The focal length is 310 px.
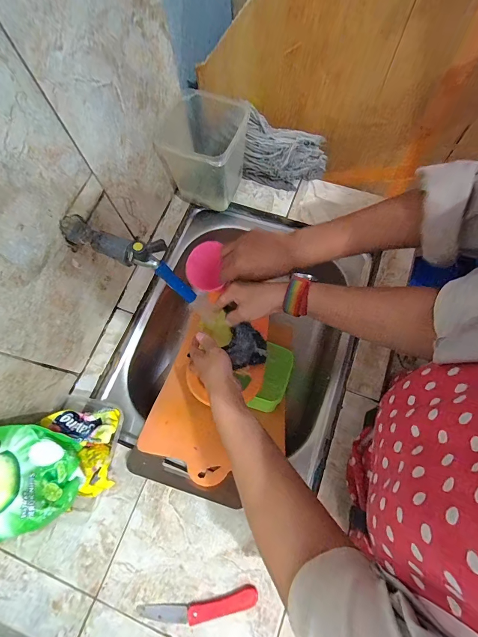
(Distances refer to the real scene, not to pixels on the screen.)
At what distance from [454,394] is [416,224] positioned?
0.212 m

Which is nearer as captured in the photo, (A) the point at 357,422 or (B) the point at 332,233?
(B) the point at 332,233

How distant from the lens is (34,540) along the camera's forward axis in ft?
1.523

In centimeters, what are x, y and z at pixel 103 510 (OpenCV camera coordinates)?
(-20.5, 29.0, 47.1)

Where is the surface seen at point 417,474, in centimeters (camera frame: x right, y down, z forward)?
(12.3, 10.8, 21.5)

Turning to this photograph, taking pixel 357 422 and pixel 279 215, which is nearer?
pixel 357 422

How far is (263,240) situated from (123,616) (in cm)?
55.0

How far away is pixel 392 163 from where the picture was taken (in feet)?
2.525

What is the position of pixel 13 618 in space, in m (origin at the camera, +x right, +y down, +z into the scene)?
(-0.310, 0.412, 0.429)

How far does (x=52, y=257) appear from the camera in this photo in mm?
392

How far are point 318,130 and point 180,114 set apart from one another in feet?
1.004

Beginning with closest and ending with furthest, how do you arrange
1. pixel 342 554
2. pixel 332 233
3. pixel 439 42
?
1. pixel 342 554
2. pixel 332 233
3. pixel 439 42

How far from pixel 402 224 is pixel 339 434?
0.324 meters

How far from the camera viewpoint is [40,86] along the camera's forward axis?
0.306 meters

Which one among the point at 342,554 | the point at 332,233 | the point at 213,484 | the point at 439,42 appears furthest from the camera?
the point at 439,42

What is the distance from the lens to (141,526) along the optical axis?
461 mm

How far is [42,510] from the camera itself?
0.410 metres

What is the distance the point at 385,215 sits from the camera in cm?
37.0

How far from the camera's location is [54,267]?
40.0cm

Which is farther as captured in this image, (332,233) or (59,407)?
(59,407)

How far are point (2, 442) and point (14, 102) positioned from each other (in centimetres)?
37.9

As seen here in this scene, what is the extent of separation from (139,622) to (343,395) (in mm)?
429

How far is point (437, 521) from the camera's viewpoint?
0.174 metres
